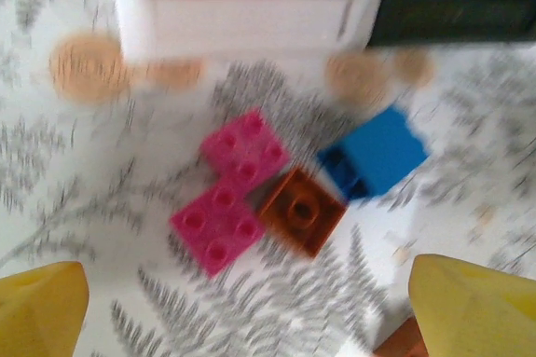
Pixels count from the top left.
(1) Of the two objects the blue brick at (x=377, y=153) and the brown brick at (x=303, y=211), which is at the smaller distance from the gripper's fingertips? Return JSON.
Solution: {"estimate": "brown brick"}
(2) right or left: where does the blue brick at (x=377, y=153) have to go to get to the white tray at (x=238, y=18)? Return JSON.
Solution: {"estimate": "left"}
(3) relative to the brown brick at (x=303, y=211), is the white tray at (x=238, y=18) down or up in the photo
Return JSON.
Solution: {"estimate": "up"}
